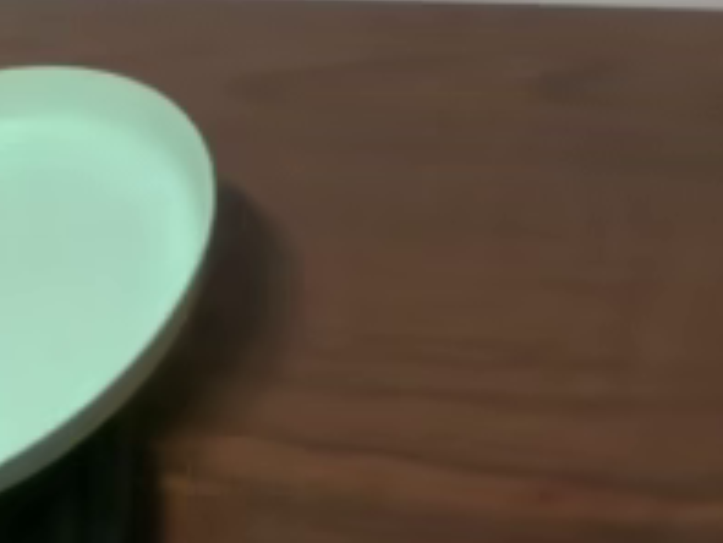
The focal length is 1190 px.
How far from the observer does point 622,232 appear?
436 millimetres

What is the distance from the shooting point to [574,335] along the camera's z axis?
0.390 metres

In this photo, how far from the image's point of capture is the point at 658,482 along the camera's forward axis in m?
0.339

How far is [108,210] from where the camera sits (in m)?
0.379

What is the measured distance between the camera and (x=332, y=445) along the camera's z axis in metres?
0.351

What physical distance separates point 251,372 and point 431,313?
2.54 inches

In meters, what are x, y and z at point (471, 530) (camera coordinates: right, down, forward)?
(0.028, 0.068, 0.326)

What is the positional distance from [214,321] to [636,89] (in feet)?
0.757

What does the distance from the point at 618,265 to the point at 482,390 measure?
82mm

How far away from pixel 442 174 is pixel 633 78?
0.119m

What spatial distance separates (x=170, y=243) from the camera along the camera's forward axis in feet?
1.158

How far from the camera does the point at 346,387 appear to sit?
0.371m

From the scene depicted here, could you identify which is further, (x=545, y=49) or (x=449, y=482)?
(x=545, y=49)

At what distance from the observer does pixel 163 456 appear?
347mm

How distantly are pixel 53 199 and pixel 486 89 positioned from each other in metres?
0.215

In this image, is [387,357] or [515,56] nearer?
[387,357]

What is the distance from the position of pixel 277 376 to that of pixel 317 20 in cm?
26.7

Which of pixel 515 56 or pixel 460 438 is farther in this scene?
pixel 515 56

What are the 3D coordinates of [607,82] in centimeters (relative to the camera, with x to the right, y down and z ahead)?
(10.8, -8.4, 52.9)

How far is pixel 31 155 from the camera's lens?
16.00 inches

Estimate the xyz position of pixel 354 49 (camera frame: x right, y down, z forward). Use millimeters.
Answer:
(-4, -106, 561)
